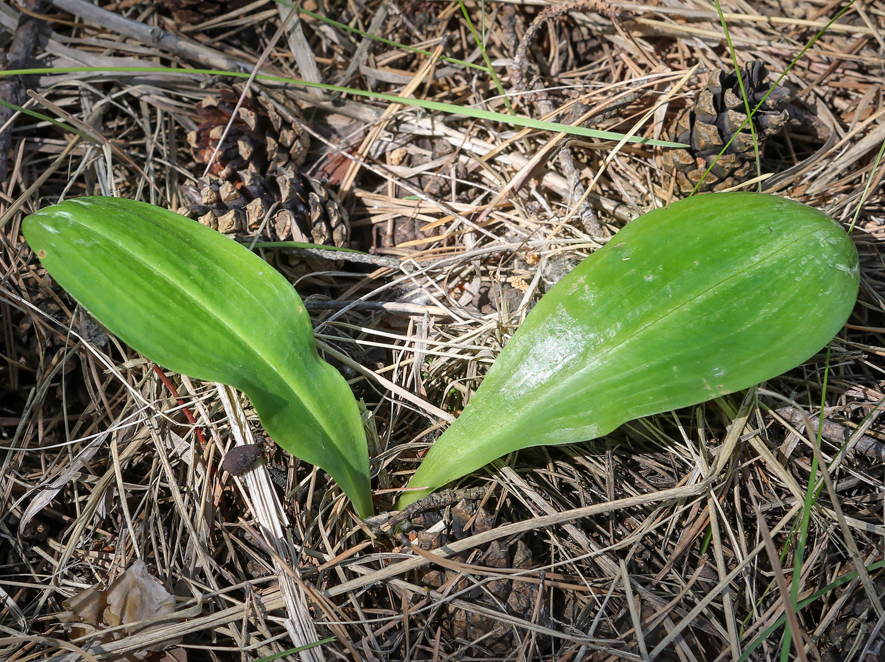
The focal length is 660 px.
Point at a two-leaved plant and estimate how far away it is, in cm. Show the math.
Location: (543, 379)
Edges: (103, 323), (847, 317)
Span in pixels = √((847 − 103)² + (323 − 317)²) = 744 px
True span ≈ 16.0 cm
Depth = focal length × true span / span in pixels = 660 × 16.0 / 744 = 14.2 cm
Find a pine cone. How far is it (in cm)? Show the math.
Location: (258, 200)
Edges: (186, 196), (347, 219)
Span in pixels = √((347 − 186)² + (219 − 196)²) = 163 px
True span ≈ 4.5 cm
Depth = focal length × true span / span in pixels = 660 × 4.5 / 163 = 18.2 cm
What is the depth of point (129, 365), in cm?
16.7
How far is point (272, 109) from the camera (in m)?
0.190
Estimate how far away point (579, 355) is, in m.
0.145
